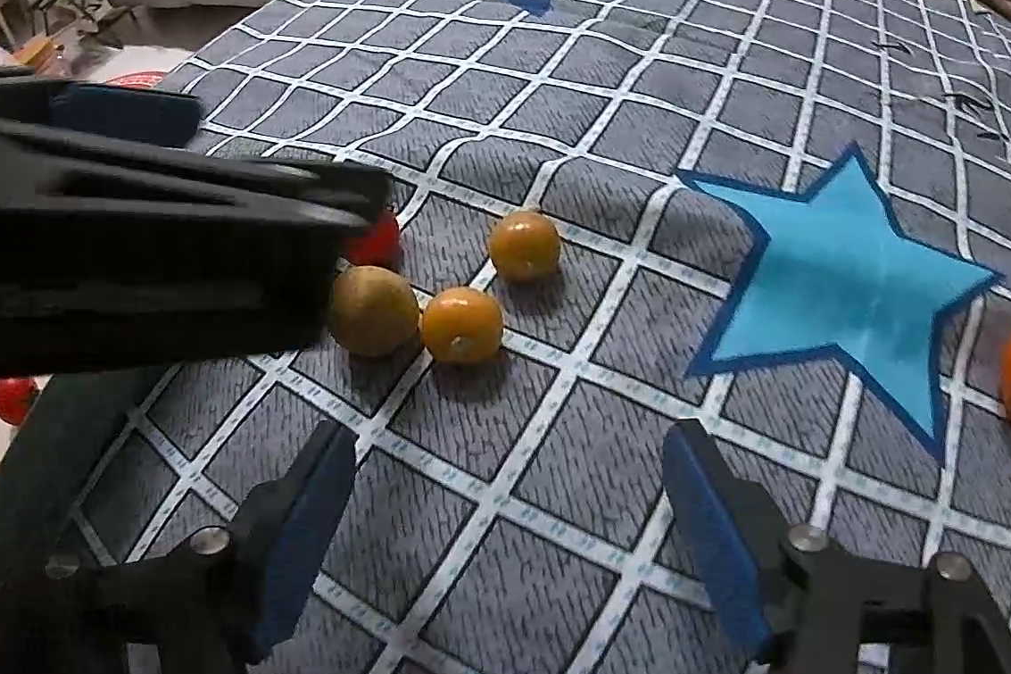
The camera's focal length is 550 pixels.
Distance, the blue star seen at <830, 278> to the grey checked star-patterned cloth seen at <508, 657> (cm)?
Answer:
My estimate is 14.1 cm.
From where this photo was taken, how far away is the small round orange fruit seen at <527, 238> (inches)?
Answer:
6.3 in or so.
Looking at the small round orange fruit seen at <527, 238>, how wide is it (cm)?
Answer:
roughly 2.1 cm
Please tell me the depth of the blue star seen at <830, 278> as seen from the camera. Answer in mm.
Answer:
Around 151 mm.
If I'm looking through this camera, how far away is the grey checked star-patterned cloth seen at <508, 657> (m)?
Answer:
Approximately 0.106 m.
